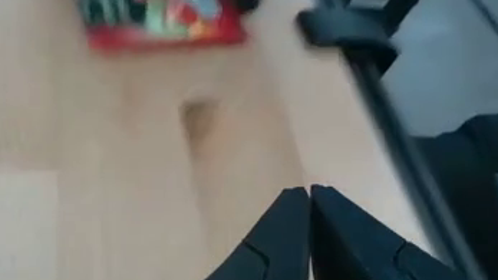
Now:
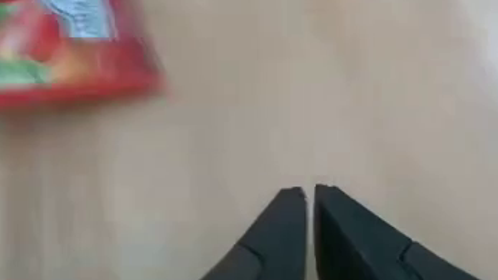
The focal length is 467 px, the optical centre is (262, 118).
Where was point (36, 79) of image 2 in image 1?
moved
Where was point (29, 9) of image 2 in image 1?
moved
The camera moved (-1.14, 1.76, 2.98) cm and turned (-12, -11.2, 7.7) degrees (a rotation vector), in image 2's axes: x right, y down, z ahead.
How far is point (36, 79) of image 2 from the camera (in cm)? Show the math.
In image 1: it moved, so can't triangulate
Depth by eye ≈ 12.5 cm
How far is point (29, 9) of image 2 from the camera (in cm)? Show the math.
In image 1: it moved, so can't triangulate
Depth by eye ≈ 13.2 cm
